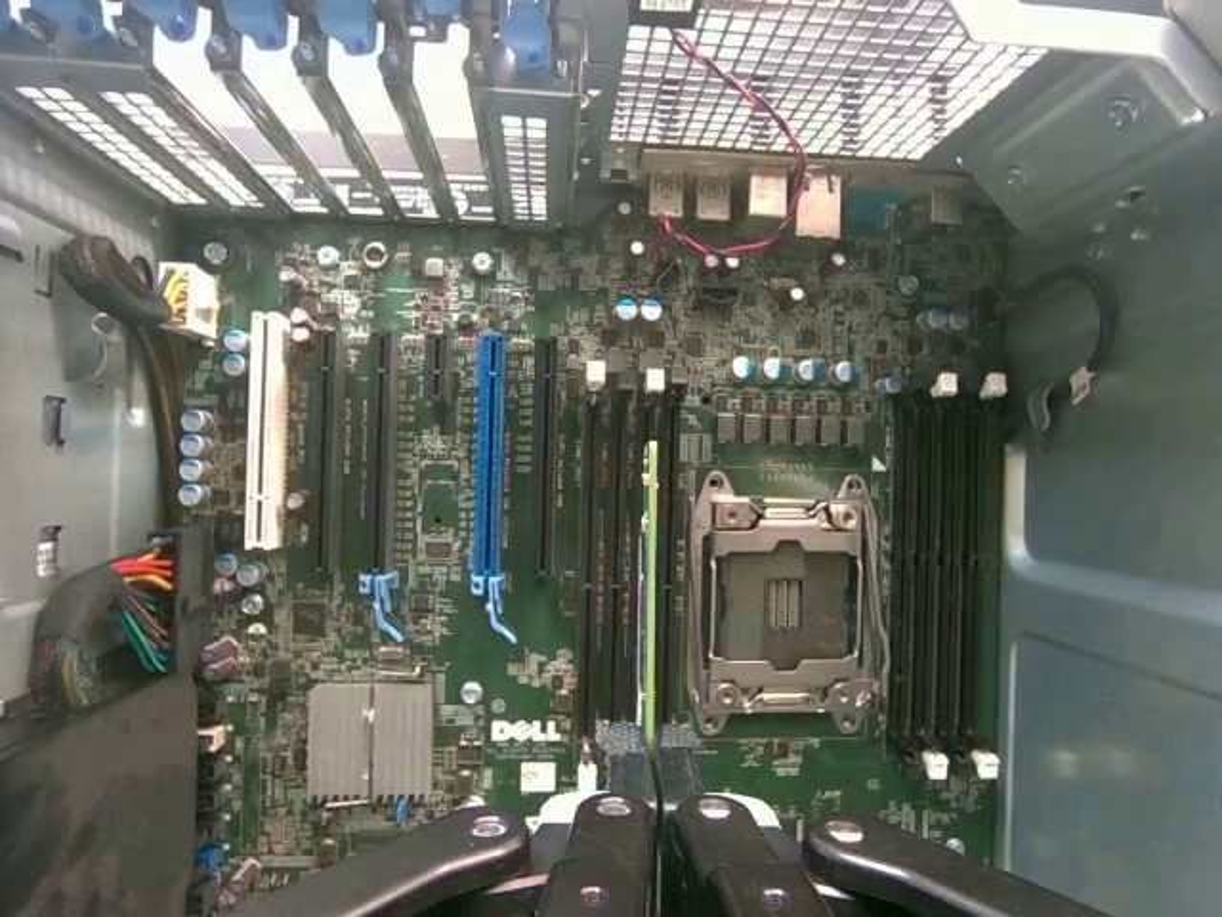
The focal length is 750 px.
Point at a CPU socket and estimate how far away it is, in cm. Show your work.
Pixel: (783, 635)
Edges: (782, 499), (782, 713)
Span in pixels = 713 − 499 = 214 px
Actual span ≈ 8.3 cm
Distance from the camera = focal length × actual span ÷ span in pixels = 750 × 8.3 ÷ 214 = 29.1 cm
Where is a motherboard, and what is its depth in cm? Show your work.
Pixel: (531, 491)
Edges: (217, 556), (911, 525)
Span in pixels = √((911 − 217)² + (556 − 525)²) = 695 px
Actual span ≈ 26.7 cm
Distance from the camera = focal length × actual span ÷ span in pixels = 750 × 26.7 ÷ 695 = 28.8 cm
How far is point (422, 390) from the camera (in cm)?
28.8
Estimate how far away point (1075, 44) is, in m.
0.168
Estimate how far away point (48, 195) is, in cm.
21.4
